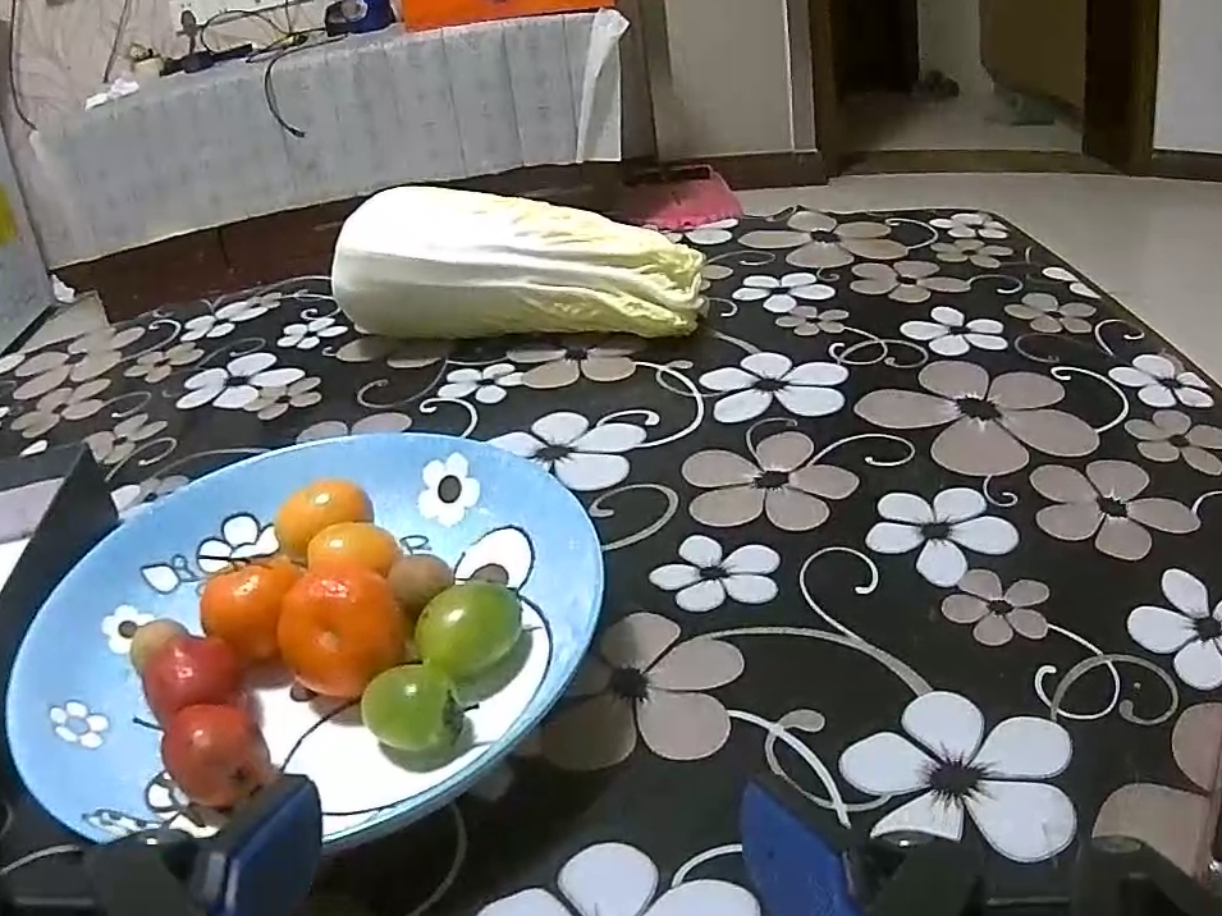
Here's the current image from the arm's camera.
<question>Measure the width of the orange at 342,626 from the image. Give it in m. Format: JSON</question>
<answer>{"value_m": 0.040}</answer>
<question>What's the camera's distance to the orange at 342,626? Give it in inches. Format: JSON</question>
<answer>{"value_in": 11.1}</answer>
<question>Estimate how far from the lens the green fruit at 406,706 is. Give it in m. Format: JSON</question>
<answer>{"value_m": 0.267}</answer>
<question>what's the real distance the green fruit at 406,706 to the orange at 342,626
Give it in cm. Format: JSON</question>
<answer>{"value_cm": 3.4}</answer>
